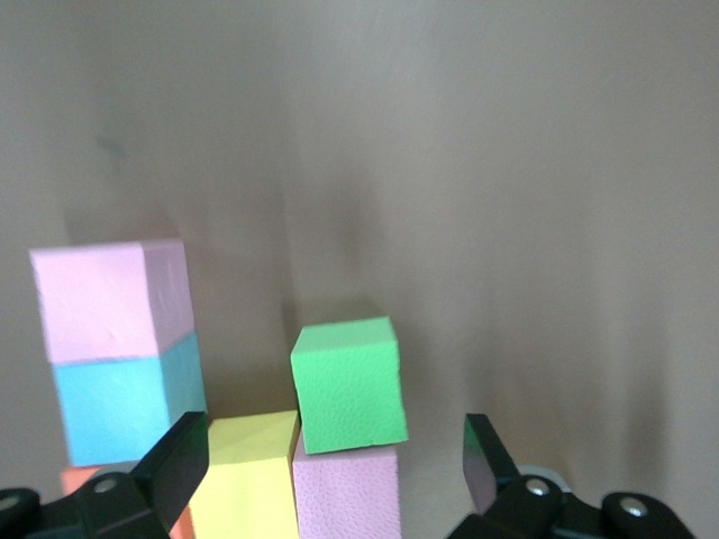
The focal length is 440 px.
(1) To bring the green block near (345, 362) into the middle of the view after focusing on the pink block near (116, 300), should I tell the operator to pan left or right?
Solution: right
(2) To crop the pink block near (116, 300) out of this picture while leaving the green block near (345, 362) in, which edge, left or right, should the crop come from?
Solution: left
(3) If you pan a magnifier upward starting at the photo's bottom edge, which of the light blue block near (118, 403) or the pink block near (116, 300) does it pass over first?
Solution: the light blue block
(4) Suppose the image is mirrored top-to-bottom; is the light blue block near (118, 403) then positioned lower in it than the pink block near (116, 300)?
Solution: no
